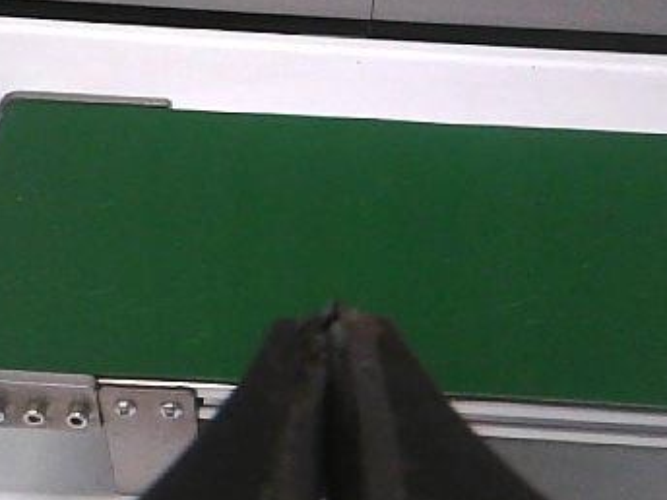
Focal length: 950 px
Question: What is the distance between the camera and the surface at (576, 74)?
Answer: 22.8 inches

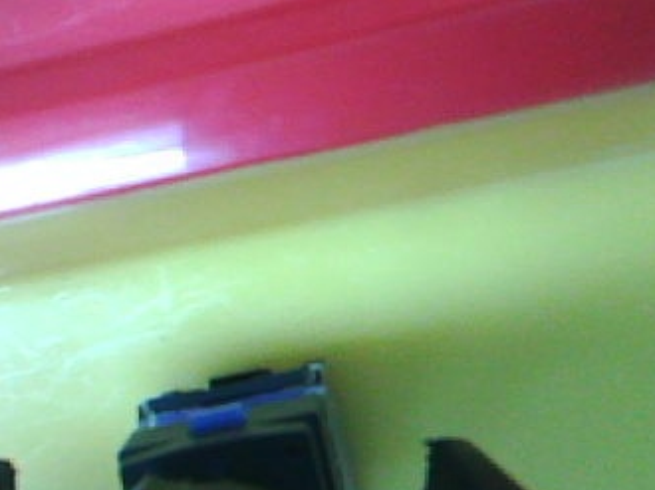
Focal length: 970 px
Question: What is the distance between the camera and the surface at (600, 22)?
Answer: 5.2 inches

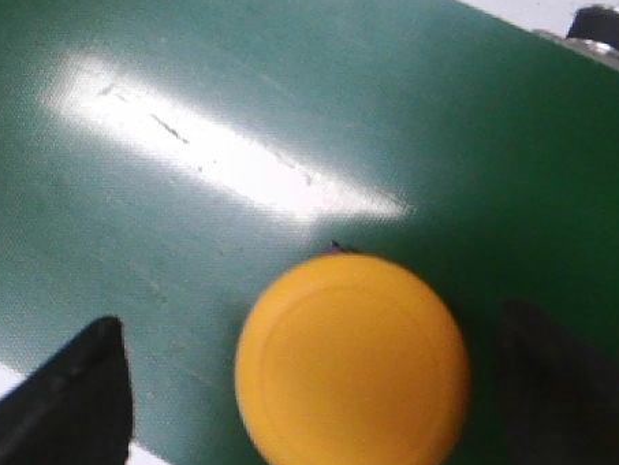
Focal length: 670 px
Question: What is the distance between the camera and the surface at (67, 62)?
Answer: 7.6 inches

